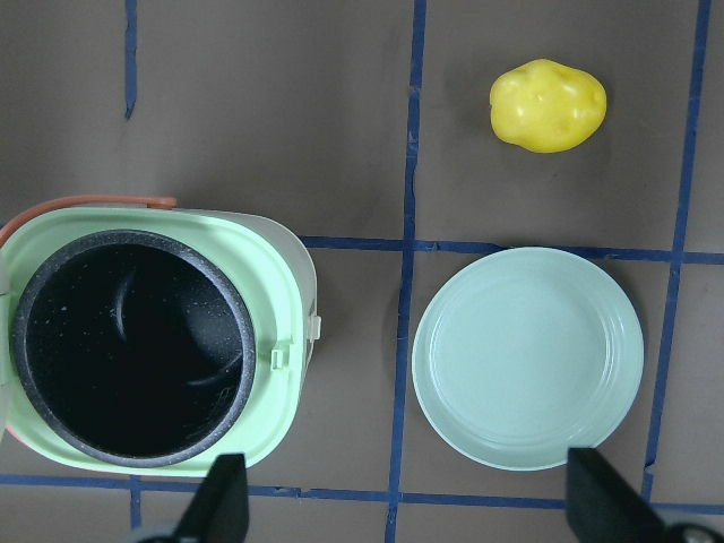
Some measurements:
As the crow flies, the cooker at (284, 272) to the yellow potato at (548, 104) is 24.8 centimetres.
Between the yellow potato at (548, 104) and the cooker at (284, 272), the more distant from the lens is the yellow potato.
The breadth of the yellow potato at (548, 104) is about 9.1 centimetres.
